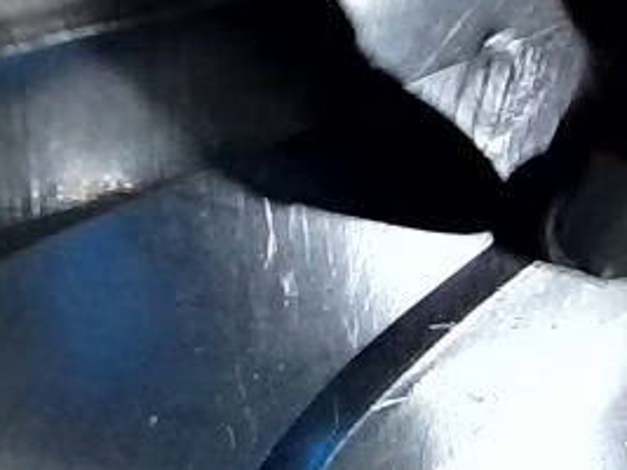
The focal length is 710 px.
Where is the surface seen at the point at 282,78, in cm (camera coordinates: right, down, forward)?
(-0.3, -1.5, 6.9)

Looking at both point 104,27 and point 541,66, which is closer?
point 104,27

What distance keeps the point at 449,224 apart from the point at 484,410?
0.03 metres

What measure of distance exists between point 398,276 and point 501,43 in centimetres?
3.1

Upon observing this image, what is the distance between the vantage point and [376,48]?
0.07m

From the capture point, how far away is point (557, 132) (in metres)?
0.09

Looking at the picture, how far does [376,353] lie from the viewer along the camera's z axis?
0.09 meters

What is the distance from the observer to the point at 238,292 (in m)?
0.07

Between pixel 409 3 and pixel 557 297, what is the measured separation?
5.8 centimetres

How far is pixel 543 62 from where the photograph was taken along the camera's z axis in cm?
9.0

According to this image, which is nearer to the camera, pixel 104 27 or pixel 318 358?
pixel 104 27

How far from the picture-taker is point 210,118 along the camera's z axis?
66 millimetres

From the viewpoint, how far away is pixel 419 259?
9.2 cm

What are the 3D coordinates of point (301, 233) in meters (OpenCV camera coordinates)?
(-0.001, 0.000, 0.079)

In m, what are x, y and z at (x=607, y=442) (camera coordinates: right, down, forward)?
(0.050, 0.036, 0.122)

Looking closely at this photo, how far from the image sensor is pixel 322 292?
0.08 meters

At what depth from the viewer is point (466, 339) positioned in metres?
0.10

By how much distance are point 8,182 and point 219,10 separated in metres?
0.02

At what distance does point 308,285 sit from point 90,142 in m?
0.03

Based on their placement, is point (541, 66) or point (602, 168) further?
point (541, 66)
